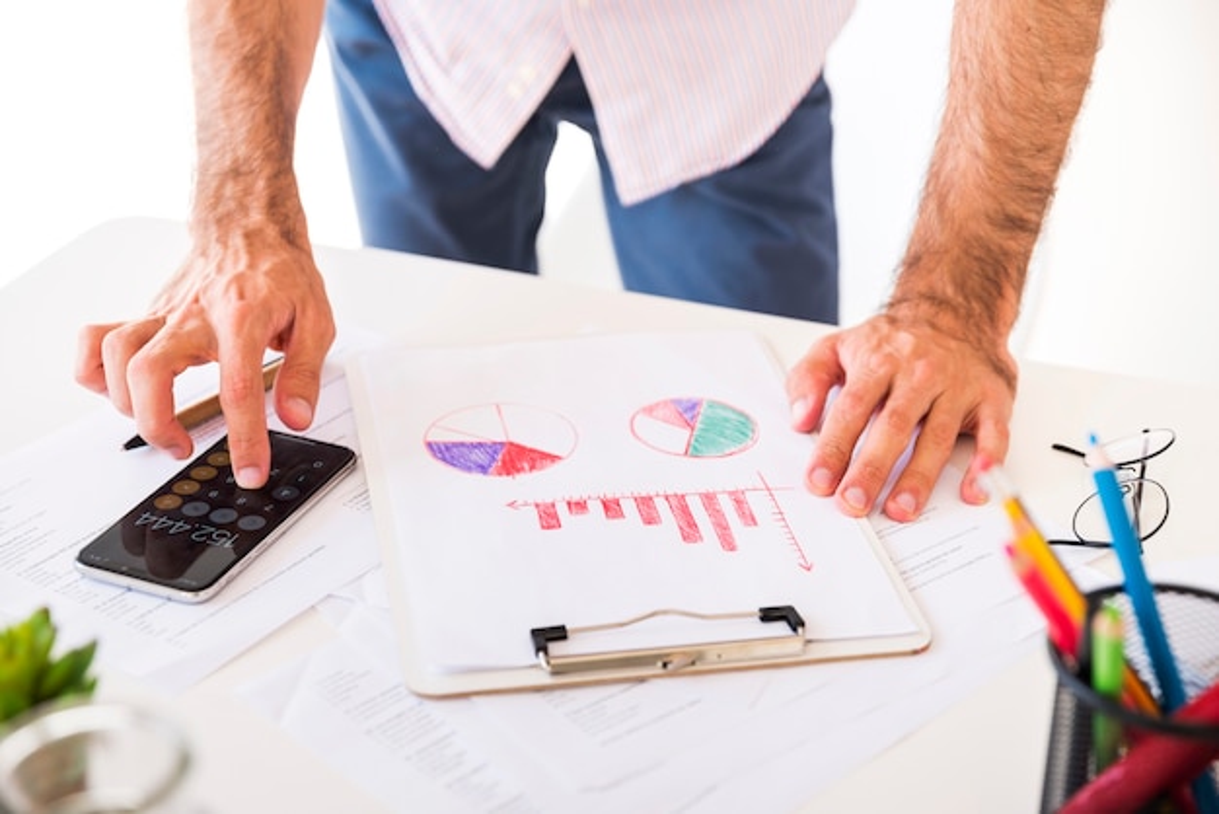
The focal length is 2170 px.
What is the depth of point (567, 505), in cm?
110.5
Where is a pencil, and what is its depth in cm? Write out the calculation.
Pixel: (1058, 577)
Edge pixels: (986, 470), (1147, 711)
Apparent span = sqrt((1147 - 986)**2 + (711 - 470)**2) = 290 px
True span ~ 10.9 cm
Depth = focal length * true span / apparent span = 2170 * 10.9 / 290 = 81.6 cm
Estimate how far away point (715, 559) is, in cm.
106.3
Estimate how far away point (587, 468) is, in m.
1.138
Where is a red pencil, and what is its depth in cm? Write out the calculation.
Pixel: (1046, 602)
Edge pixels: (1009, 544), (1077, 655)
Apparent span = sqrt((1077 - 1009)**2 + (655 - 544)**2) = 130 px
True span ~ 4.8 cm
Depth = focal length * true span / apparent span = 2170 * 4.8 / 130 = 80.1 cm
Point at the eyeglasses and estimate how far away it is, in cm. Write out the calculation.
Pixel: (1132, 489)
Edge pixels: (1089, 546), (1163, 429)
Apparent span = sqrt((1163 - 1089)**2 + (546 - 429)**2) = 138 px
True span ~ 7.3 cm
Depth = focal length * true span / apparent span = 2170 * 7.3 / 138 = 114.8 cm
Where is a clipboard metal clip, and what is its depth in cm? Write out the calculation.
Pixel: (676, 651)
Edge pixels: (534, 653), (803, 635)
Apparent span = sqrt((803 - 534)**2 + (653 - 635)**2) = 270 px
True span ~ 12.4 cm
Depth = focal length * true span / apparent span = 2170 * 12.4 / 270 = 99.7 cm
